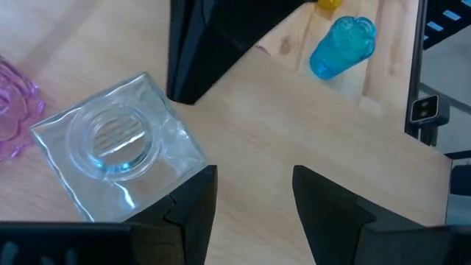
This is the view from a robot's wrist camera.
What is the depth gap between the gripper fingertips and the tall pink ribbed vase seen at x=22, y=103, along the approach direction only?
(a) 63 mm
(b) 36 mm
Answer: (b)
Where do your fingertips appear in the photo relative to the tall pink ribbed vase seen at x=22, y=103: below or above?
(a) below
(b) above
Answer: (a)
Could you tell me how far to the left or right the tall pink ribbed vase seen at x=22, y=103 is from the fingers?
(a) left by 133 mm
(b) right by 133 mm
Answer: (a)
